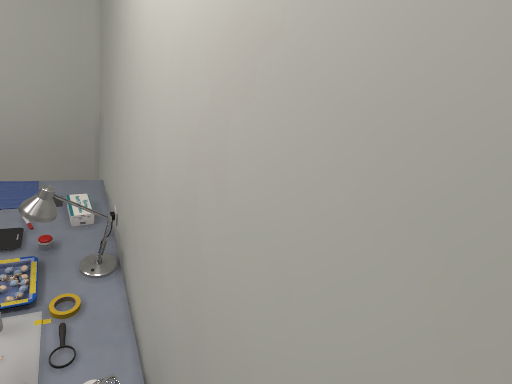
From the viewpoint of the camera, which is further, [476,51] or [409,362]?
[409,362]

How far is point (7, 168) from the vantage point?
94.19 inches

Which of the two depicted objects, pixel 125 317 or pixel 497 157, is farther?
pixel 125 317

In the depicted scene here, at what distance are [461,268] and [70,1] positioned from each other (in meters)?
2.627

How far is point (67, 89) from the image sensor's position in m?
2.314

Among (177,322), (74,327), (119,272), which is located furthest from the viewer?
(119,272)

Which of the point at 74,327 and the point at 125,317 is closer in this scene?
the point at 74,327

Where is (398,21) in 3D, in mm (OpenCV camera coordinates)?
(105, -126, 238)

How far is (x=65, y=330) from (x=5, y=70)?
182.2 centimetres

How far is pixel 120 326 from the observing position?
1.321 metres

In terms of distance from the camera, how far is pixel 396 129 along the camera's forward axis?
9.54 inches

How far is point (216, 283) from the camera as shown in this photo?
22.04 inches

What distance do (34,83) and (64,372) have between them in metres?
1.946

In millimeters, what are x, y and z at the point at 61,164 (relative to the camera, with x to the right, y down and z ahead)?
(-1536, -217, 2548)

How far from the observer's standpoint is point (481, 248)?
7.67 inches

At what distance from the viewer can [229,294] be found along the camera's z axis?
514mm

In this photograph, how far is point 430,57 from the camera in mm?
218

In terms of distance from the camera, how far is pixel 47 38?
2120 mm

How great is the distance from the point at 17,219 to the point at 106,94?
874 mm

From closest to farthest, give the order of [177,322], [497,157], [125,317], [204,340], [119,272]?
[497,157]
[204,340]
[177,322]
[125,317]
[119,272]

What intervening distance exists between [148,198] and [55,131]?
73.53 inches

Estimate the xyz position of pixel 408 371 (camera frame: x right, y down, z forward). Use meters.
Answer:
(0.114, 0.134, 0.241)

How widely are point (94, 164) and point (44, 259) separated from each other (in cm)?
129.2
